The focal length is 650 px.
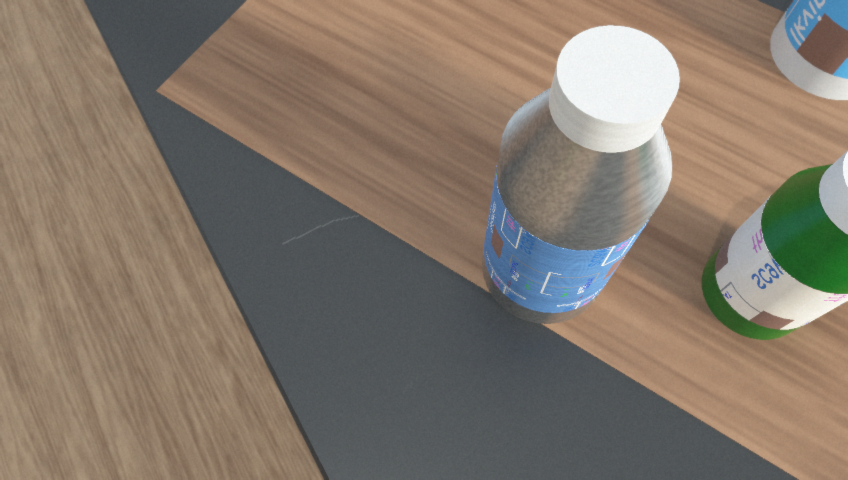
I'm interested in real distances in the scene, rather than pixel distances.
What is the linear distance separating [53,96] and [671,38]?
130.6 cm

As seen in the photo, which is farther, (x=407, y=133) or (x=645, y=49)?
(x=407, y=133)

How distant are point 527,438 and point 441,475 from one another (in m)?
0.036

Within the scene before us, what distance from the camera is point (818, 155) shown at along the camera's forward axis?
0.974 feet

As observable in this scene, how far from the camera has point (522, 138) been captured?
187 millimetres

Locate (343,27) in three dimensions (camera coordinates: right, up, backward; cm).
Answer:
(-4.1, 10.9, -33.3)

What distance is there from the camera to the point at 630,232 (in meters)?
0.193

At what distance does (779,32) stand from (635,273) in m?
0.146

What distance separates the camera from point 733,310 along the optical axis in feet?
0.831

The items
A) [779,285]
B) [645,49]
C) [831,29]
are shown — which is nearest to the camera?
[645,49]

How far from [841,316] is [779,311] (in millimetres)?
53

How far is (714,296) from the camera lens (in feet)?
0.857

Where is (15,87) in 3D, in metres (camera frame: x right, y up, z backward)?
(-0.817, 0.305, -1.303)

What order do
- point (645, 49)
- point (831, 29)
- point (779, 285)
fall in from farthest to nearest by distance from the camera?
point (831, 29), point (779, 285), point (645, 49)

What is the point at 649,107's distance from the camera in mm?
157

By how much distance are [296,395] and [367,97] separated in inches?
5.68

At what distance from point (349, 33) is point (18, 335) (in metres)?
1.028

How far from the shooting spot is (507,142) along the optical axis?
195 mm

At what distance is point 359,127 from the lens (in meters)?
0.308

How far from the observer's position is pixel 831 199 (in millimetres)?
193

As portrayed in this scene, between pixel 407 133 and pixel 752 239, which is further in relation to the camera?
pixel 407 133

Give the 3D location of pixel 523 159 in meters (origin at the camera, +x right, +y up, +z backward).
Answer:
(0.028, 0.023, -0.186)

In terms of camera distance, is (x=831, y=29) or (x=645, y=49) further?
(x=831, y=29)
